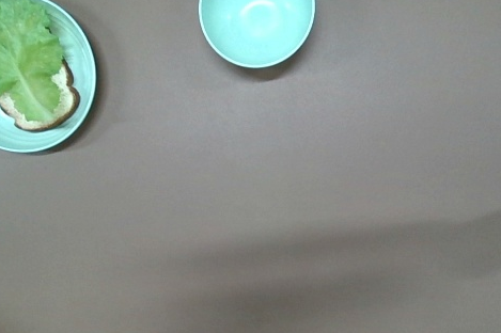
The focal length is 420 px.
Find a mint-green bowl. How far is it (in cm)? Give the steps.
Pixel: (257, 3)
Opposite edges: (199, 7), (314, 7)
Size in the image = 314 - 199 = 115 px
True size ≈ 13.4 cm
Depth = focal length · true size / size in the image = 420 · 13.4 / 115 = 48.9 cm
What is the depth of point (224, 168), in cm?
54.7
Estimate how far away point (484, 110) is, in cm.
52.7
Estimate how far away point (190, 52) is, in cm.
53.2
